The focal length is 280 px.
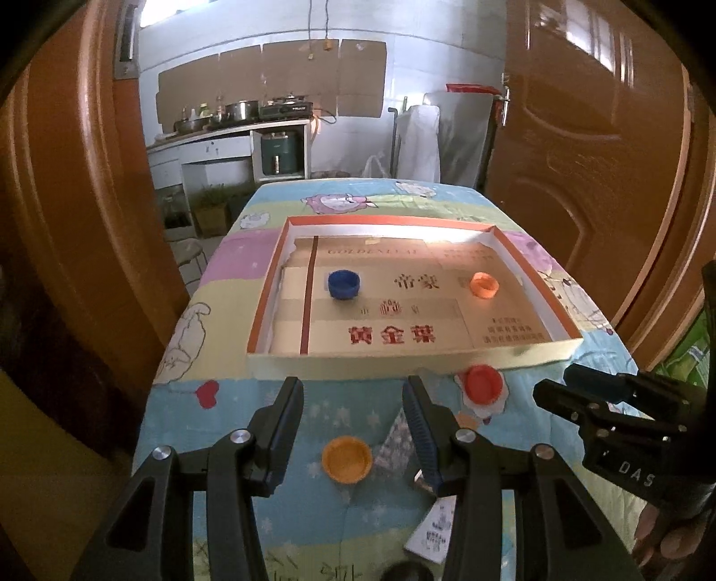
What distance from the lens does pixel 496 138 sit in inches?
34.16

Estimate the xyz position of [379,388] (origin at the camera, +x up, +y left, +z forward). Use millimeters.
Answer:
(-57, -18, 198)

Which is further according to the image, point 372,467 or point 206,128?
point 206,128

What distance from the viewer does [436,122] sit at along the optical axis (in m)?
1.14

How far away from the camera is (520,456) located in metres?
0.07

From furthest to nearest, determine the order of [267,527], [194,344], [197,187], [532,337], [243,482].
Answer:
[197,187] → [532,337] → [194,344] → [267,527] → [243,482]

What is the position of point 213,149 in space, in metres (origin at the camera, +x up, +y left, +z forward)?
(0.975, 0.850, 1.275)

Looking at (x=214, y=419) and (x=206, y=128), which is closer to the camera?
(x=214, y=419)

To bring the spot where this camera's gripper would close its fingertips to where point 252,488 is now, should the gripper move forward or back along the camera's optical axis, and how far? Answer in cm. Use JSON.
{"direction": "back", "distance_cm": 6.8}

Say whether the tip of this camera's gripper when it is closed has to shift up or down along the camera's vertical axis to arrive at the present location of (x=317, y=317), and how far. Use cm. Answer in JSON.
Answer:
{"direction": "up", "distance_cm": 3.0}

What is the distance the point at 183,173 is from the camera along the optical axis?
135.3cm

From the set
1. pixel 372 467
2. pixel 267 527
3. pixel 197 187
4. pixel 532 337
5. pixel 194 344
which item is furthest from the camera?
pixel 197 187

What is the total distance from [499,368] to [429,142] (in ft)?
4.57

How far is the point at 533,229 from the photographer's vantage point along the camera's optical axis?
2.449 ft

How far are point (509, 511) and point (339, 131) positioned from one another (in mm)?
2155

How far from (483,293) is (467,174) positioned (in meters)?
1.36

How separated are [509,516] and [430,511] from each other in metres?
0.06

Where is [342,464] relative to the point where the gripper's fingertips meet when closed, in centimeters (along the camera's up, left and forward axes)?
(-5.8, 0.8, 1.8)

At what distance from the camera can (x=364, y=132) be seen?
5.662 ft

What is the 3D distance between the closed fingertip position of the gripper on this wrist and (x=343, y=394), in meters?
0.07

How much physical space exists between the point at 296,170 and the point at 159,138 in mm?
1064

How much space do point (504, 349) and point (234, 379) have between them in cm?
21.1

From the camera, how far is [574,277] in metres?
0.57

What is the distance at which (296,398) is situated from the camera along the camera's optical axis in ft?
0.34

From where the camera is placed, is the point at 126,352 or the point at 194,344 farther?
the point at 194,344

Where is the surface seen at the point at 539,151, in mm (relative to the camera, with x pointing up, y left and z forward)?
(528, -602, 631)

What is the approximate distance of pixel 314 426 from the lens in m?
0.17
